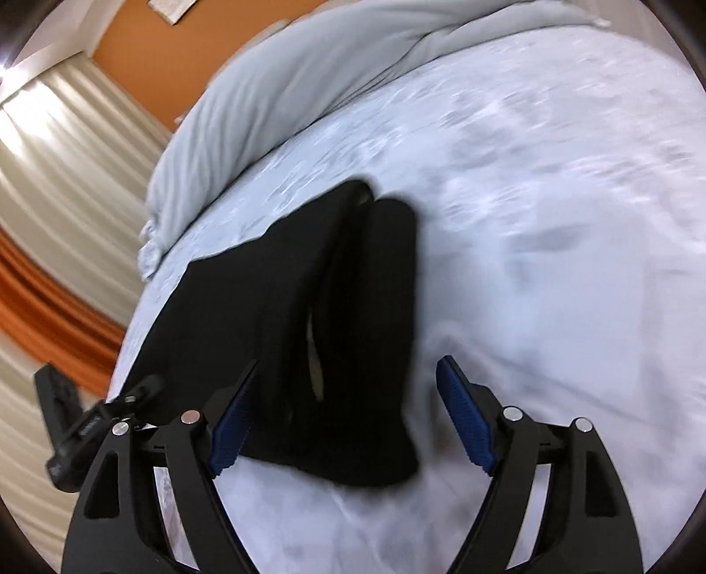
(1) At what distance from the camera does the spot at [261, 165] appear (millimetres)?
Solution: Somewhere near 590 mm.
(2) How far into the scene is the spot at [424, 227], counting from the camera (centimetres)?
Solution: That's 18.6 cm.
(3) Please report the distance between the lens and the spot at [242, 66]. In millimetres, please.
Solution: Estimated at 434 mm.
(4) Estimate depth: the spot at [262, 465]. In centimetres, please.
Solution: The camera is 14.9 cm from the spot at [262, 465].
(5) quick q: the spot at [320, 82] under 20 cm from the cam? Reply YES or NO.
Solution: NO
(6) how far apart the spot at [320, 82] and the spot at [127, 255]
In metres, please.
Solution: Roughly 1.503 m.
